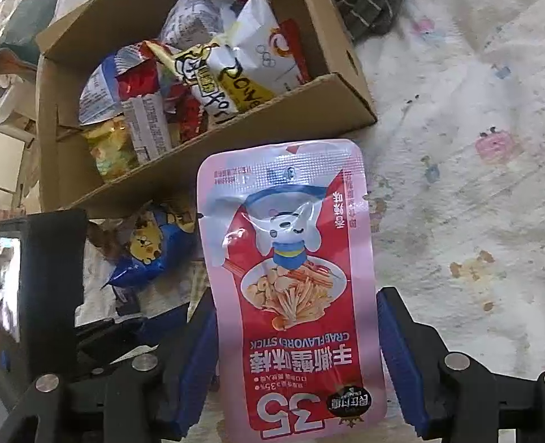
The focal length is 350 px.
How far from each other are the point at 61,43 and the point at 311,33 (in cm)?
25.5

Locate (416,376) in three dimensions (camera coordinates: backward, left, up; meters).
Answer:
(-0.070, -0.033, -0.036)

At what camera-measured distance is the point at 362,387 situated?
0.105 metres

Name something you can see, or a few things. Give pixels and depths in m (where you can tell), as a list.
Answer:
- box [224,143]
- pink crab-stick pouch [287,261]: 0.111 m

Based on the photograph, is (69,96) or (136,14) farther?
(69,96)

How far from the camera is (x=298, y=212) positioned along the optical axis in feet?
0.368

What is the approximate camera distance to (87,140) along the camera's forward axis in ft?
0.987

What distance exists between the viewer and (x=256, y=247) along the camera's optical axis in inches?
4.42

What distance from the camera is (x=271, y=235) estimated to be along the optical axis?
112 mm

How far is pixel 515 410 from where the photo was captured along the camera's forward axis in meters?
0.057

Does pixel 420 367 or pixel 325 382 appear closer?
pixel 420 367

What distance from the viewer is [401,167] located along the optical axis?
0.633ft

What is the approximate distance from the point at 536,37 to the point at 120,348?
1.072ft

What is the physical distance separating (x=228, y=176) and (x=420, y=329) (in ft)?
0.252

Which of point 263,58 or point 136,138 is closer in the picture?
point 263,58

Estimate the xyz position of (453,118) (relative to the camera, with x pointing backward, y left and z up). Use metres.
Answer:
(-0.179, -0.106, 0.060)

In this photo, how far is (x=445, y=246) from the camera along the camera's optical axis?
164 millimetres

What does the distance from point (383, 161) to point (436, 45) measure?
0.103 m
